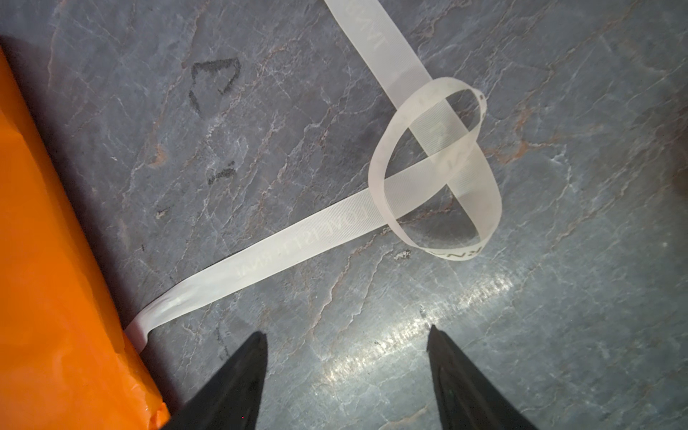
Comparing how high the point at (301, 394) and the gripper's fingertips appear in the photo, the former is lower.
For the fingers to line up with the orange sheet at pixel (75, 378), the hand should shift 23.1 cm left.
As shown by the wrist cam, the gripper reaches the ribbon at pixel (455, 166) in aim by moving up.
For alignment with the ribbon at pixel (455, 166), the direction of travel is right.
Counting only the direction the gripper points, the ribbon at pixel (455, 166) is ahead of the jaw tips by 7.8 cm.
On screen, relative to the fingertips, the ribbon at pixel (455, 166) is higher.
